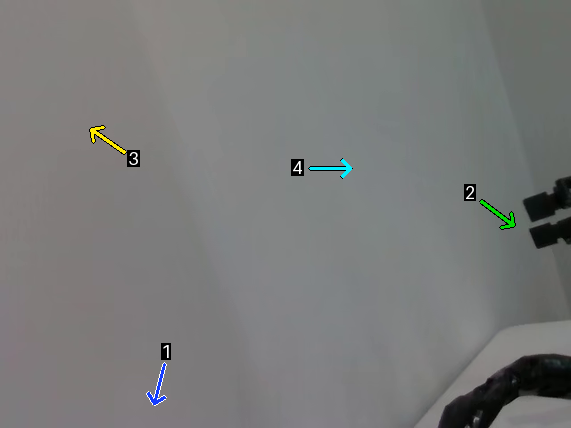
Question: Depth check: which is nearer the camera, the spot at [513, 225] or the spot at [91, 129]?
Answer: The spot at [91, 129], I think.

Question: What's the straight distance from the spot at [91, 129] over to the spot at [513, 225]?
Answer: Around 0.671 meters.

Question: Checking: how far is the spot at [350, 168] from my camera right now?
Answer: I'd estimate 0.560 meters.

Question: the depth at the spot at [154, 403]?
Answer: About 0.356 meters.

